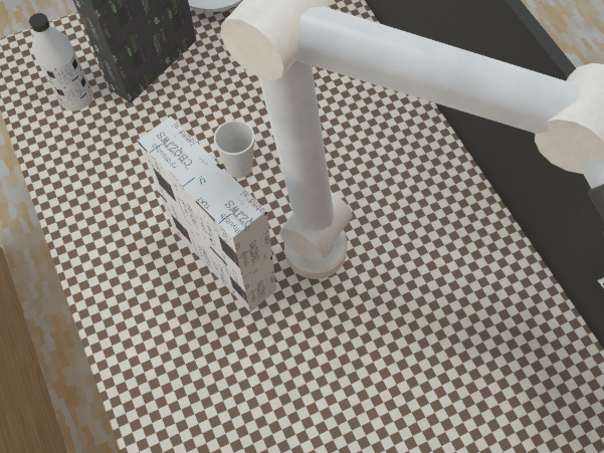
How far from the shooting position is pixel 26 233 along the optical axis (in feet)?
6.843

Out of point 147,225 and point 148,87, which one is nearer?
point 147,225

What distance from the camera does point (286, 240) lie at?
1114 mm

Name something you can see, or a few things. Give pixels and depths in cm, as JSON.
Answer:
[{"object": "bottle", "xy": [59, 64], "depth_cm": 122.5}, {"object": "box", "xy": [211, 212], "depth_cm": 91.3}, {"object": "cup", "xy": [235, 142], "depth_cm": 125.7}]

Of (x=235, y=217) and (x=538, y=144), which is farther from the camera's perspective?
(x=235, y=217)

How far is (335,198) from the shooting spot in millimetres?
1087

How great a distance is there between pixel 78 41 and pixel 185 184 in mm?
651

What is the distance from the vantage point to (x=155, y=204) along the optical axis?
125.0cm

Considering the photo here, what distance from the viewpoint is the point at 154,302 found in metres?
1.167

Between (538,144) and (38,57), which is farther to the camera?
(38,57)

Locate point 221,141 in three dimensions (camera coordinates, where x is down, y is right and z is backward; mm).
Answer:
(-151, -142, -1229)

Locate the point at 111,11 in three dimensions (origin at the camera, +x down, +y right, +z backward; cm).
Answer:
(-35.6, -31.6, -115.6)

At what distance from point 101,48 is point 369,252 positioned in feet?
1.941

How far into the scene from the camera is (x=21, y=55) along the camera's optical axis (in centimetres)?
140.2

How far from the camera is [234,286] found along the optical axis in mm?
1116

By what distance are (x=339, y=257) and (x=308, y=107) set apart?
1.269 ft

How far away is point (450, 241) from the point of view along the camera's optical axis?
1211mm

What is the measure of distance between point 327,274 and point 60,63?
594mm
